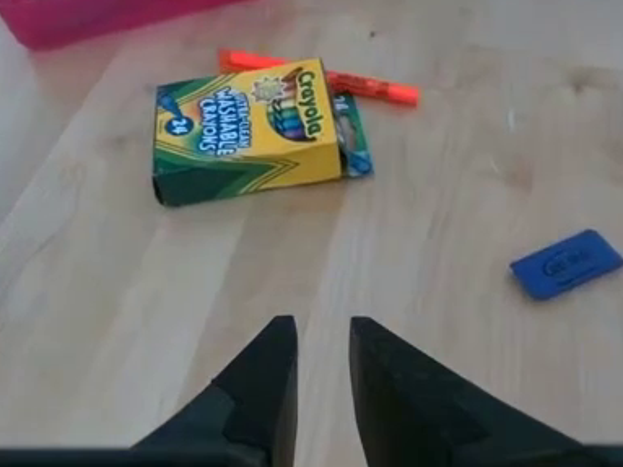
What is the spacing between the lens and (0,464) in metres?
0.034

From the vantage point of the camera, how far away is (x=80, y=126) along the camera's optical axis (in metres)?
0.329

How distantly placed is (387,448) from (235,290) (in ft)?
0.593

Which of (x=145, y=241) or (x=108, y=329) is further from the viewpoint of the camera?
(x=145, y=241)

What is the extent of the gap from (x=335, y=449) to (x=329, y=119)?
15.8cm

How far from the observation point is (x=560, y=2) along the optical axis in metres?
0.360

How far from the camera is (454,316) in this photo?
239 millimetres

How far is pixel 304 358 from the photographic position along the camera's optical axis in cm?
23.2

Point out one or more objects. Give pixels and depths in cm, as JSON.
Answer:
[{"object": "crayon box", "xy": [257, 124], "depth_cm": 28.1}]

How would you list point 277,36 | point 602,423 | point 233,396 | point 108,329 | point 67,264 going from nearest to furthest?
1. point 233,396
2. point 602,423
3. point 108,329
4. point 67,264
5. point 277,36

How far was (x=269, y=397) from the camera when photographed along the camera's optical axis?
70 millimetres

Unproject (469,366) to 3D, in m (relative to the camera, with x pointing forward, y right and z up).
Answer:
(0.226, 0.066, -0.057)

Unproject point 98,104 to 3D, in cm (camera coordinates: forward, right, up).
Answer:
(34.0, -14.1, 8.5)

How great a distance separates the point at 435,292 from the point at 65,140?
0.789 feet

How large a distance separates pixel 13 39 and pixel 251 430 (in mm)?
431

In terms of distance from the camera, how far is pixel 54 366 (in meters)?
0.237

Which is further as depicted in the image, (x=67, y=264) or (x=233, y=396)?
(x=67, y=264)

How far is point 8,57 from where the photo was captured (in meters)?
0.377
